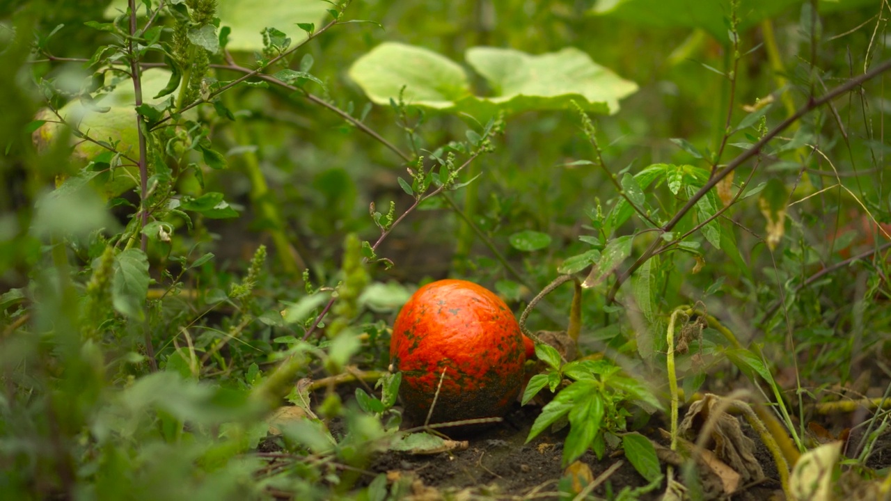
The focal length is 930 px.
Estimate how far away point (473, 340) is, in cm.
98.0
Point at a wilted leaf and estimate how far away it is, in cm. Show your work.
Location: (426, 444)
Edge pixels: (390, 444), (468, 444)
Apparent size = 468 - 390 = 78 px
Physical size ≈ 7.9 cm
Distance = focal length * physical size / apparent size = 930 * 7.9 / 78 = 94.2 cm
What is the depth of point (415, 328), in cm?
100.3
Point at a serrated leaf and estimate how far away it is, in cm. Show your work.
Location: (130, 282)
Edge pixels: (129, 316), (131, 248)
Apparent size = sqrt((131 - 129)^2 + (316 - 248)^2) = 68 px
Physical size ≈ 6.4 cm
Distance = focal length * physical size / apparent size = 930 * 6.4 / 68 = 87.5 cm
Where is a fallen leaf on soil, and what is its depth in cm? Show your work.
Location: (722, 437)
Edge pixels: (690, 403), (763, 477)
Apparent size = sqrt((763 - 690)^2 + (477 - 403)^2) = 104 px
Physical size ≈ 10.4 cm
Distance = focal length * physical size / apparent size = 930 * 10.4 / 104 = 93.0 cm
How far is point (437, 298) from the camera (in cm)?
101.8
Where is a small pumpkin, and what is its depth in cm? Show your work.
Location: (458, 353)
Edge pixels: (442, 280), (470, 417)
Apparent size = sqrt((470 - 442)^2 + (417 - 280)^2) = 140 px
Physical size ≈ 15.0 cm
Distance = focal length * physical size / apparent size = 930 * 15.0 / 140 = 99.6 cm
